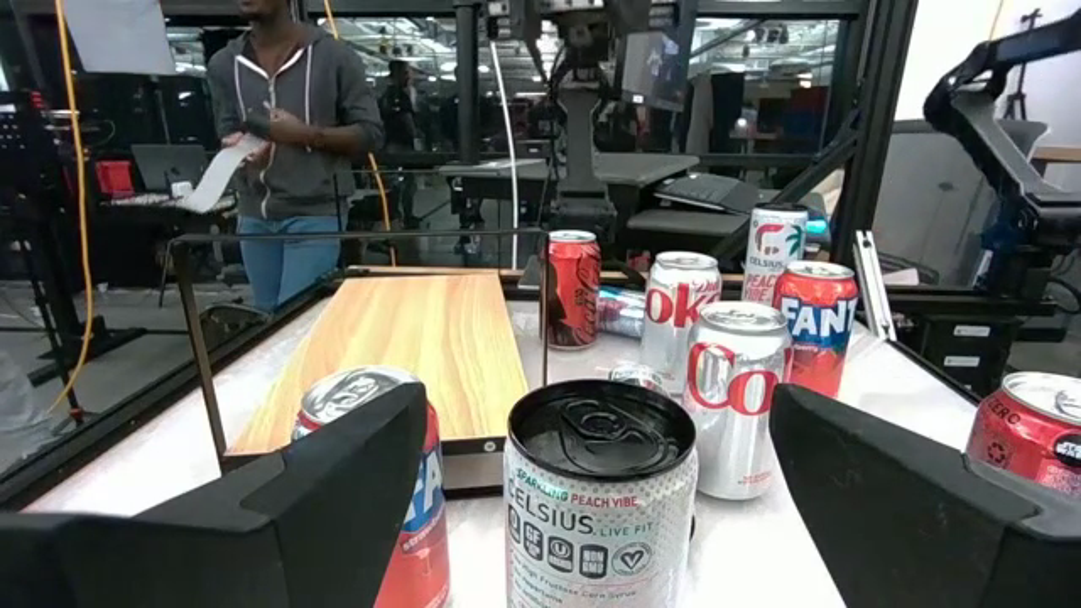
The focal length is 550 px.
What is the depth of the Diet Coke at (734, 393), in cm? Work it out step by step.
True size ≈ 12.7 cm
Endpoints: (720, 498), (747, 302)
Apparent size = √((747 − 720)² + (498 − 302)²) = 198 px
Depth = focal length × true size ÷ apparent size = 550 × 12.7 ÷ 198 = 35.3 cm
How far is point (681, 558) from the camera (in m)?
0.153
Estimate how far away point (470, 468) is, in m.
0.354
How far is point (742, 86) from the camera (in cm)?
334.4
